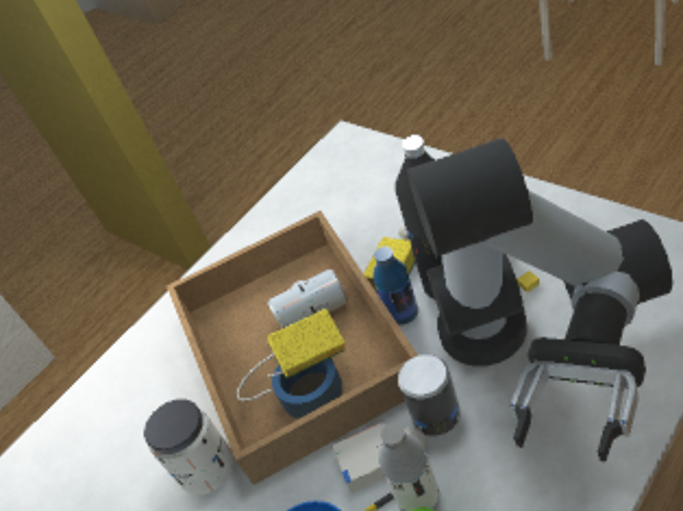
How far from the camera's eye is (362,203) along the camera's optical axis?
1588 millimetres

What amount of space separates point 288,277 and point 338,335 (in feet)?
0.871

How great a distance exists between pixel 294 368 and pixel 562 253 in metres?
0.463

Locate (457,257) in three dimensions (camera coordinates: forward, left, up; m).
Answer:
(1.022, -0.147, -0.003)

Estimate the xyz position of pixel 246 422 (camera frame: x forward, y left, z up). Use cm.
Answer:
(130.4, 14.6, -26.3)

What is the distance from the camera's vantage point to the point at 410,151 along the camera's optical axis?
3.846ft

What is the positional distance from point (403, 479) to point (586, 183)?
1.558m

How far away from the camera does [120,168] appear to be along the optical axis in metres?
2.292

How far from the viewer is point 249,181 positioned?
9.112ft

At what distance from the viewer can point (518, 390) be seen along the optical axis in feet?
3.210

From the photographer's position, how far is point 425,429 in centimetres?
118.7

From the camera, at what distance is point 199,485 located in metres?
1.215

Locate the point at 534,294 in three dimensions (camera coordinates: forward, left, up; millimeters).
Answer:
(1327, -318, -65)

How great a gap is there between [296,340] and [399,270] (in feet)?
0.629

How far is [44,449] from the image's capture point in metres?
1.381

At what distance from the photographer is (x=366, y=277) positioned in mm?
1398
